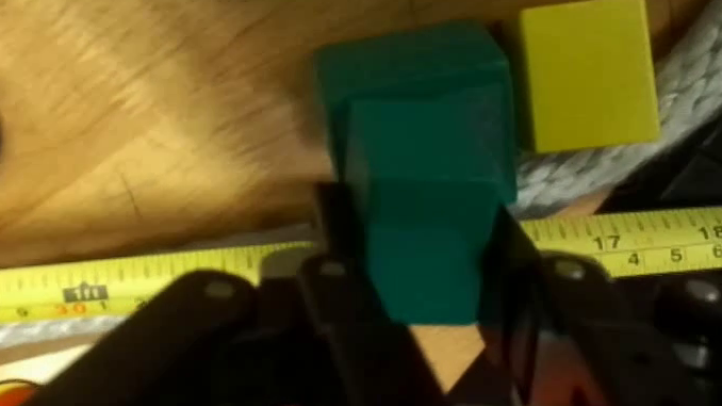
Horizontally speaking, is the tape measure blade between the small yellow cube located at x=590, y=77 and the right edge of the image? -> yes
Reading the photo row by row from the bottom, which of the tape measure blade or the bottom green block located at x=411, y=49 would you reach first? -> the tape measure blade
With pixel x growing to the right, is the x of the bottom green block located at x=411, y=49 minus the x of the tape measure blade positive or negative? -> negative
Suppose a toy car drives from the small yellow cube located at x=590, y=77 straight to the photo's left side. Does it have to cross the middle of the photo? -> yes
